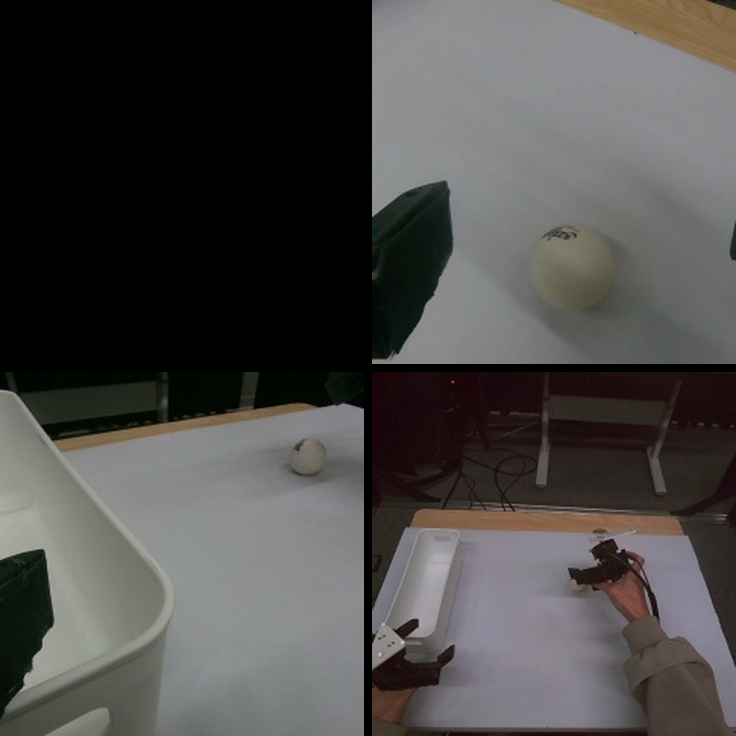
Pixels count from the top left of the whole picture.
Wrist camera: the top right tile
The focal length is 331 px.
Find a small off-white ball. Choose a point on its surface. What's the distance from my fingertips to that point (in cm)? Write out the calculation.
Where the fingertips would meet: at (584, 200), depth: about 11.2 cm
Small off-white ball: at (572, 266), depth: about 14.5 cm
Ahead = object depth - fingertip depth = 14.5 - 11.2 = 3.3 cm
Right of the fingertips: about -0.2 cm
Down from the fingertips: about 3.1 cm
Total distance = sqrt(ahead^2 + right^2 + down^2) = sqrt(3.3^2 + (-0.2)^2 + 3.1^2) = 4.5 cm
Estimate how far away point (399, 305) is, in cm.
6.6
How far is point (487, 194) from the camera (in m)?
0.206
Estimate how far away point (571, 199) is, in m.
0.201
